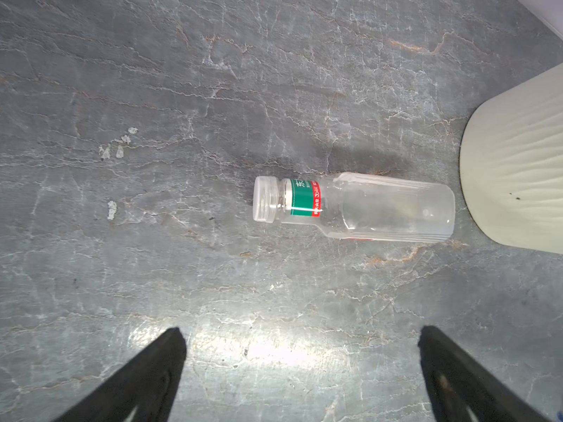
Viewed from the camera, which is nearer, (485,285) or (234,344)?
(234,344)

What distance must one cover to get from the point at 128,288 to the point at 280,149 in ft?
0.619

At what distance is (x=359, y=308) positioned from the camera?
0.923ft

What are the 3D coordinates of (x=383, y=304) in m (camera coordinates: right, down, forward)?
(0.129, 0.110, 0.290)

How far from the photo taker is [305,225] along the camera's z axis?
10.45 inches

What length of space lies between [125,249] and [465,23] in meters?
0.524

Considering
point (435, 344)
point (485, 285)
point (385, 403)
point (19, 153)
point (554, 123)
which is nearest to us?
point (435, 344)

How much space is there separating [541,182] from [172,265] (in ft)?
1.282

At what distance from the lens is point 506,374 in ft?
1.144

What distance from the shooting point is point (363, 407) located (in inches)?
11.06

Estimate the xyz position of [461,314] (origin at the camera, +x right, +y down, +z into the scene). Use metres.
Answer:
(0.259, 0.139, 0.325)

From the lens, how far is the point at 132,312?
222 mm

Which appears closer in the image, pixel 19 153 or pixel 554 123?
pixel 19 153

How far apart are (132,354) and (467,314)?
416mm

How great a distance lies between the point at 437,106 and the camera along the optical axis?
12.58 inches

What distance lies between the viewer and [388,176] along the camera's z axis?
0.968 ft

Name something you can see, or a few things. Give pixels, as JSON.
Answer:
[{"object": "clear bottle", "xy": [356, 206]}]

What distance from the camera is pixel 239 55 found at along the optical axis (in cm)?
24.9
